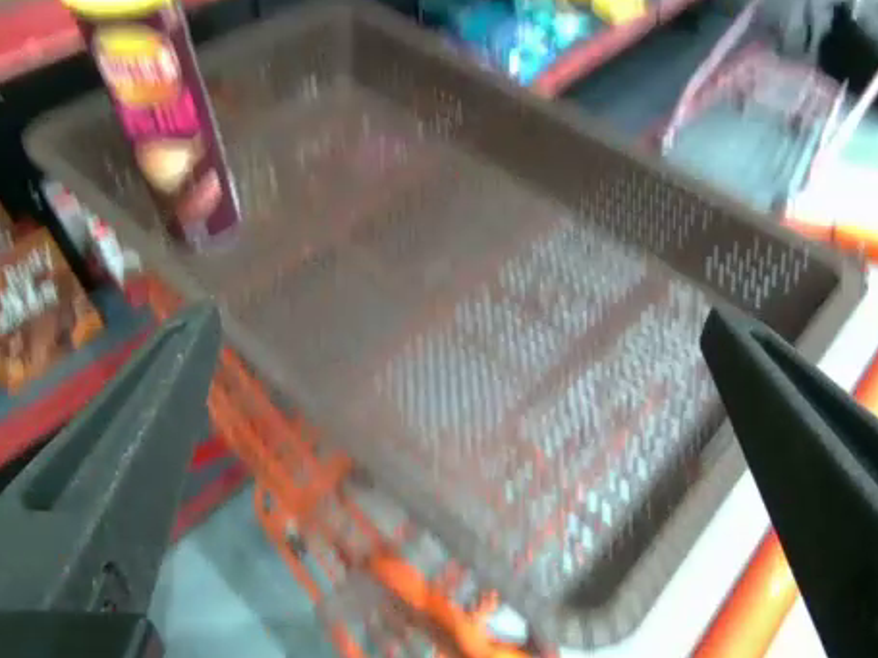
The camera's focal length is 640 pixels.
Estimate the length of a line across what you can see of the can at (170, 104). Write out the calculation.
True span: about 6.6 cm
Endpoints: (122, 127), (206, 88)
Span in pixels = sqrt((206 - 122)^2 + (127 - 88)^2) = 93 px
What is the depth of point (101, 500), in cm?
7.6
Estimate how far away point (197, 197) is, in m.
0.512
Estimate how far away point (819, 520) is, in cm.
8.9
